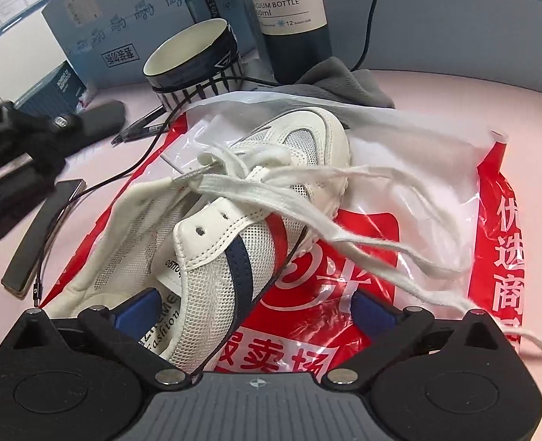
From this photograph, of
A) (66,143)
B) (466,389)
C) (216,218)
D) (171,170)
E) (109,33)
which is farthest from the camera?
(109,33)

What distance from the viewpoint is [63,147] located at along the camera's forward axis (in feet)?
0.434

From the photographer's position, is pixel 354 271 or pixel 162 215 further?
pixel 354 271

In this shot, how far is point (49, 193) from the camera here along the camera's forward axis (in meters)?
0.158

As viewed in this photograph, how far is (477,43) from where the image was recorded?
0.747 ft

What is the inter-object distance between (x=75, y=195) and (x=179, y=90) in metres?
0.172

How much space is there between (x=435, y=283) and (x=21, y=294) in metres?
0.367

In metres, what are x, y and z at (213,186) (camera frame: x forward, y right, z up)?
(0.124, -0.024, 0.015)

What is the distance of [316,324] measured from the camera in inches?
6.16

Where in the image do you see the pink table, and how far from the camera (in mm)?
(441,108), 245 mm

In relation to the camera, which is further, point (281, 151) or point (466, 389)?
point (281, 151)

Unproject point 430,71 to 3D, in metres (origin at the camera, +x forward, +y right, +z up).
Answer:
(0.286, 0.198, 0.181)

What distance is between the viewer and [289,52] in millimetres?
245

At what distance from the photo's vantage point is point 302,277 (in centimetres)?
17.6

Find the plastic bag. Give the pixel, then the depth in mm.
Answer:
(431, 149), 192 mm

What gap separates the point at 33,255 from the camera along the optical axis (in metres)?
0.245

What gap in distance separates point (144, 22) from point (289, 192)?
17.10 inches

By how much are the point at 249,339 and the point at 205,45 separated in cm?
34.2

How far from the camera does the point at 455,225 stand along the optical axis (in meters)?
0.164
